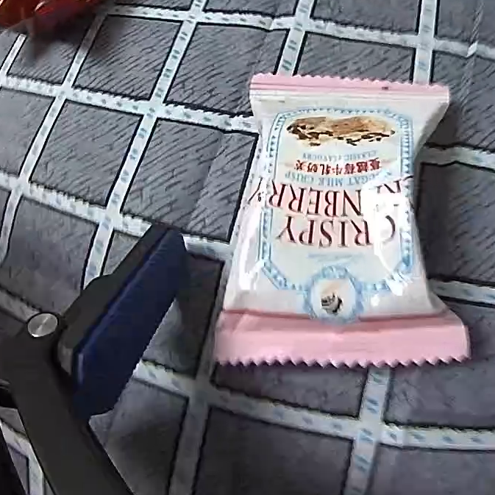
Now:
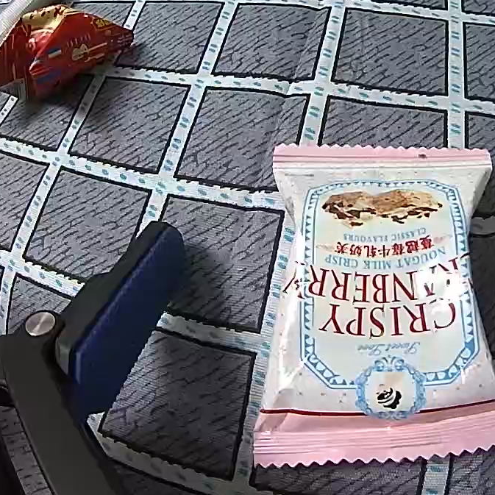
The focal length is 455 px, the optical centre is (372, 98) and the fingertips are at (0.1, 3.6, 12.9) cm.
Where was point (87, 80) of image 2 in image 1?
[90, 18]
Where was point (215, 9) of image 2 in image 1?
out of view
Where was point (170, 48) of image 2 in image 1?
out of view
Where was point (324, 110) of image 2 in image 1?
[301, 44]
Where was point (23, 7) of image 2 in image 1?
out of view
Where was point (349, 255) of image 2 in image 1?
[306, 172]
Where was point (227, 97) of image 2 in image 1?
[215, 32]
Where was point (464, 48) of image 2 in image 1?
out of view
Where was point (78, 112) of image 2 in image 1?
[81, 48]
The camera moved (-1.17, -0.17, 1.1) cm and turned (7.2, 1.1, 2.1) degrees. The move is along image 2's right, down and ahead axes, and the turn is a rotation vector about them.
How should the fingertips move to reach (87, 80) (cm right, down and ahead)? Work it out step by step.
Same point in image 1: (90, 18)
Lens distortion: too large to triangulate
Estimated depth ~ 14.4 cm
Right of the camera ~ -10.5 cm
Down from the camera ~ -0.7 cm
From the fingertips = (right, down, depth) - fingertips = (-10.5, -0.7, 14.4) - (0.1, 3.6, 12.9) = (-10.6, -4.3, 1.5) cm
Between the fingers? no
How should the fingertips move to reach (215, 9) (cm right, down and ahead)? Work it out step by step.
Same point in image 1: out of view, so can't triangulate
Estimated depth ~ 16.3 cm
Right of the camera ~ -6.0 cm
Down from the camera ~ -3.4 cm
From the fingertips = (right, down, depth) - fingertips = (-6.0, -3.4, 16.3) - (0.1, 3.6, 12.9) = (-6.1, -7.0, 3.4) cm
Between the fingers? no
